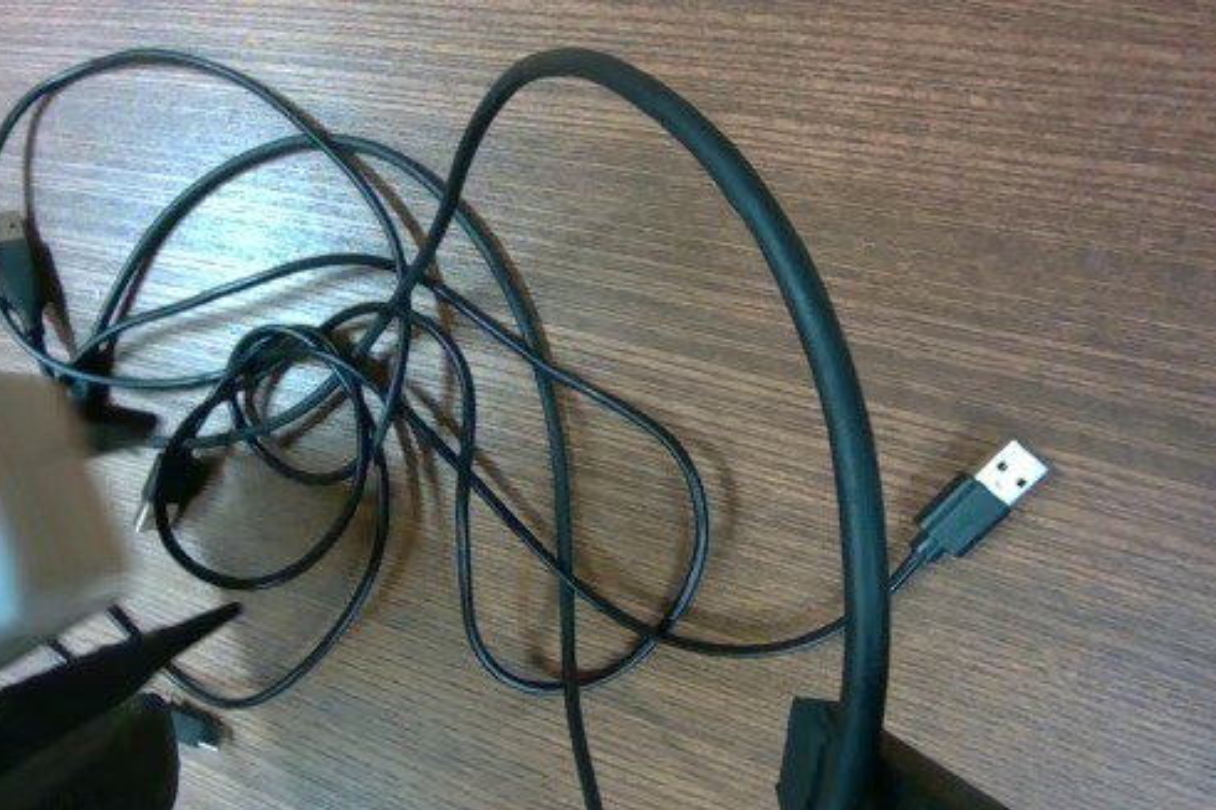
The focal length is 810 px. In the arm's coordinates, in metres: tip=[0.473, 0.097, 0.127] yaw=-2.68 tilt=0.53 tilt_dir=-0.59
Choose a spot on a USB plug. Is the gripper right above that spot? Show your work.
USB plug: pixel (984, 486)
Where the gripper would land: (629, 579)
Gap right in the picture ≈ 0.085 m
Gap up in the picture ≈ 0.027 m
Picture right, in the arm's axes = (cos(yaw), sin(yaw)) = (cos(-2.68), sin(-2.68)) = (-0.895, -0.445)
Picture up, in the arm's axes = (-sin(yaw), cos(yaw)) = (0.445, -0.895)
Move = gap right × picture right + gap up × picture up = 0.085 × (-0.895, -0.445) + 0.027 × (0.445, -0.895) = (-0.064, -0.062) m
Target = tip + move = (0.473, 0.097) + (-0.064, -0.062) = (0.409, 0.035) m
Length of the move = √((-0.064)² + (-0.062)²) = 0.089 m
Lined up (within 0.02 m)? 0.089 ≥ 0.02, so no
